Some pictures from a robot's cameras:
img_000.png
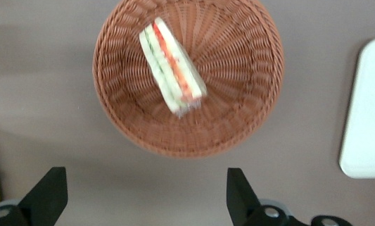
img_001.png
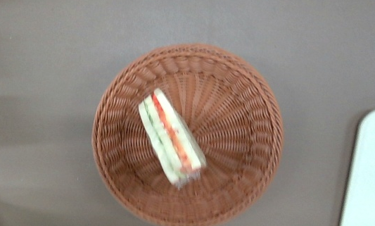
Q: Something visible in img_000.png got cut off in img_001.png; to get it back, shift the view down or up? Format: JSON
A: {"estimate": "down"}
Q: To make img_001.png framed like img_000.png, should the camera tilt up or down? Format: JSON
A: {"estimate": "down"}
